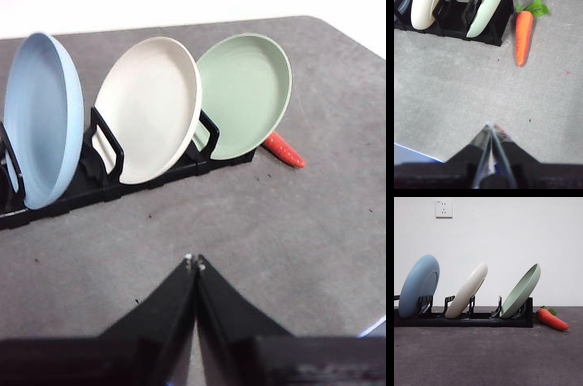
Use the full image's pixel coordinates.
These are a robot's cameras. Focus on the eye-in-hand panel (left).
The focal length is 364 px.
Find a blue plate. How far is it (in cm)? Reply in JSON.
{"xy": [42, 120], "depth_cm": 45.9}
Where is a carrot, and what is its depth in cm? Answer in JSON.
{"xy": [286, 151], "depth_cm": 60.3}
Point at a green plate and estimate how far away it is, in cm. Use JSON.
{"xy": [243, 95], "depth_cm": 56.8}
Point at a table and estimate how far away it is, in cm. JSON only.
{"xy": [349, 193], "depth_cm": 58.8}
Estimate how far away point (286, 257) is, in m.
0.477
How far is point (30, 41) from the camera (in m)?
0.440
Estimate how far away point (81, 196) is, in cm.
46.7
